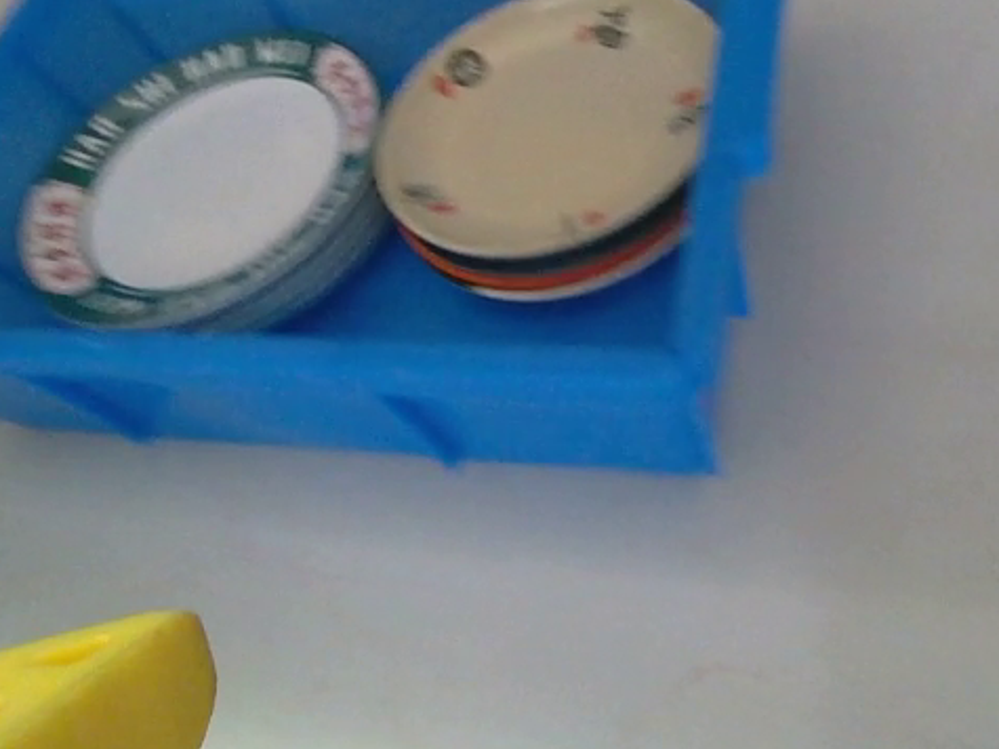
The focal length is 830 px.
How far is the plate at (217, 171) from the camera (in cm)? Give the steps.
Actual span ≈ 17.5 cm
Opposite edges: (33, 283), (373, 84)
Span in pixels = √((373 - 33)² + (283 - 84)²) = 394 px
Depth = focal length × actual span / span in pixels = 830 × 17.5 / 394 = 36.9 cm
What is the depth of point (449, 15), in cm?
40.0
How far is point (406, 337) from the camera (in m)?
0.352
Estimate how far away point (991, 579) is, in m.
0.253
